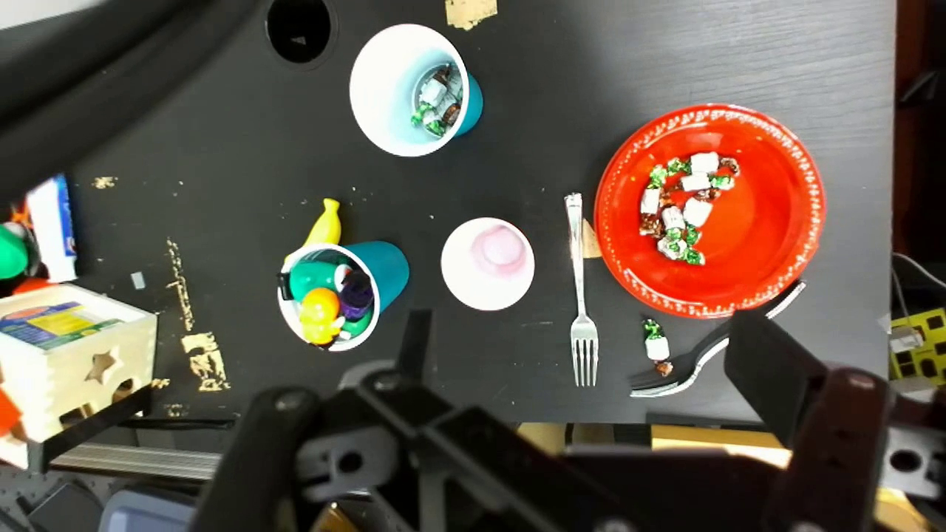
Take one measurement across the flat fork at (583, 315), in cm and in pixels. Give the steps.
True size ≈ 19.9 cm
Opposite edges: (578, 193), (586, 386)
Size in the image = √((586 - 578)² + (386 - 193)²) = 193 px
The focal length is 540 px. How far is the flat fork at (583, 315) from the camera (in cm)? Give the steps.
Distance = focal length · true size / size in the image = 540 · 19.9 / 193 = 55.7 cm
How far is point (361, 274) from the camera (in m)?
0.468
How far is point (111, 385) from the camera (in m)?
0.644
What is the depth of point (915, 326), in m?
1.089
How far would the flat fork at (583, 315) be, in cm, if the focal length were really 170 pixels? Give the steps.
Distance = focal length · true size / size in the image = 170 · 19.9 / 193 = 17.5 cm
